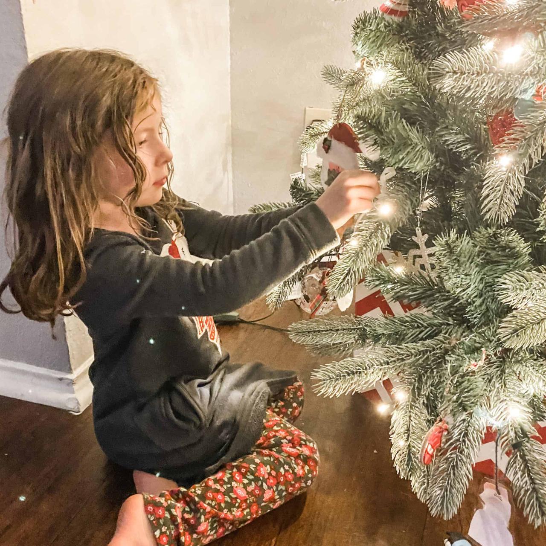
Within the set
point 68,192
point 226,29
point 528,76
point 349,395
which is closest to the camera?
point 528,76

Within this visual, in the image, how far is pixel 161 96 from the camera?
750 mm

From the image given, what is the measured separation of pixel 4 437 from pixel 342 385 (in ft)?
2.21

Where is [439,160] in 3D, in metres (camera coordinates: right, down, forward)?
(0.22, -0.15, 0.64)

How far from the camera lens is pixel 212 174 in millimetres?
1449

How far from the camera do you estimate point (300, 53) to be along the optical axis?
1381mm

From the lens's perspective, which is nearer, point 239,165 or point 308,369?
point 308,369

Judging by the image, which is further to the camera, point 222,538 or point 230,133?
point 230,133

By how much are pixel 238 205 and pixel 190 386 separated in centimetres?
92

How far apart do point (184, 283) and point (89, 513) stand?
16.7 inches

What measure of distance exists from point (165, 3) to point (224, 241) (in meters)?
0.59

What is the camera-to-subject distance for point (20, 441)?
0.91 m

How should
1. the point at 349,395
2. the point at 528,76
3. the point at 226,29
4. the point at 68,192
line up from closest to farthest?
the point at 528,76, the point at 68,192, the point at 349,395, the point at 226,29

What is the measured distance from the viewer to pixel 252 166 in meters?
1.56

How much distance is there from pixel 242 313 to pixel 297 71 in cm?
70

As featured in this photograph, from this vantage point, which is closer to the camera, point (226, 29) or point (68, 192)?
point (68, 192)

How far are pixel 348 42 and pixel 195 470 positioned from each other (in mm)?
1132

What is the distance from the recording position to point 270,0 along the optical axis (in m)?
1.34

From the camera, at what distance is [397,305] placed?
2.93 feet

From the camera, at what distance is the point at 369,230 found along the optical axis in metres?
0.63

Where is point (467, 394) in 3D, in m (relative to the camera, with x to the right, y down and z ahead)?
(0.23, 0.15, 0.59)

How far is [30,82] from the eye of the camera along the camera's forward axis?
2.12 feet

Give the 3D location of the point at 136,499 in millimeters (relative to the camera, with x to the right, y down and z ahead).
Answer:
(-190, 316, 688)
